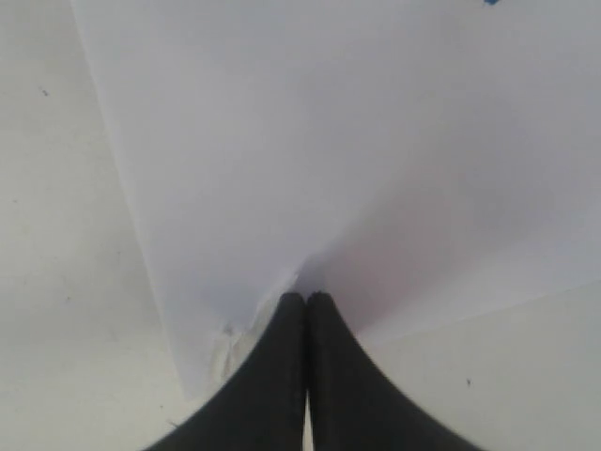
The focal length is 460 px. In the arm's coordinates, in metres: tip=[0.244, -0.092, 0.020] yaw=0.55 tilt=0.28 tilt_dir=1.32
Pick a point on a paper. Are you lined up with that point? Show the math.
Paper: at (406, 145)
Going straight down, the gripper lands at: (299, 318)
Gap right in the image ≈ 0.029 m
Gap up in the image ≈ 0.047 m
Image right, in the arm's axes = (cos(yaw), sin(yaw)) = (cos(0.55), sin(0.55)) = (0.853, 0.523)
Image up, in the arm's axes = (-sin(yaw), cos(yaw)) = (-0.523, 0.853)
Move = gap right × image right + gap up × image up = 0.029 × (0.853, 0.523) + 0.047 × (-0.523, 0.853) = (0.000, 0.055) m
Target = tip + move = (0.244, -0.092) + (0.000, 0.055) = (0.244, -0.037) m
Length of the move = √(0.000² + 0.055²) = 0.055 m
Lined up (within 0.02 m)? 0.055 ≥ 0.02, so no
